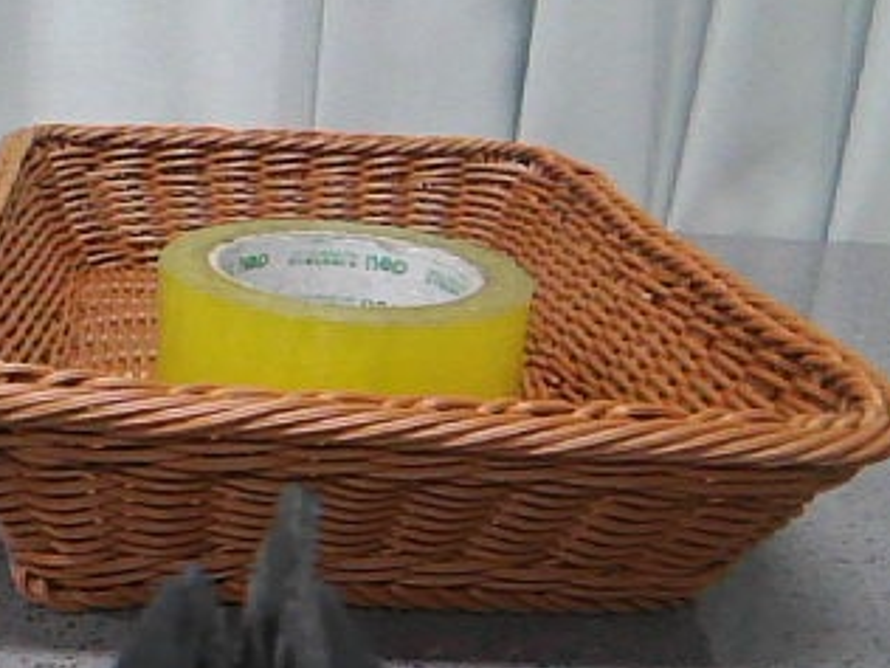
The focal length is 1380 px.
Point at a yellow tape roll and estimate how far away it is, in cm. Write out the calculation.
Pixel: (342, 308)
Edges: (160, 297), (528, 319)
Apparent span = √((528 - 160)² + (319 - 297)²) = 369 px
Real span ≈ 10.4 cm
Depth = focal length · real span / apparent span = 1380 · 10.4 / 369 = 38.9 cm
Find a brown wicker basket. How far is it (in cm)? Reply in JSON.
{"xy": [201, 472], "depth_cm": 30.2}
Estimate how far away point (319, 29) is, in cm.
75.4
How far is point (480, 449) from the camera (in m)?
0.295
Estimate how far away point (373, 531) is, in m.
0.320
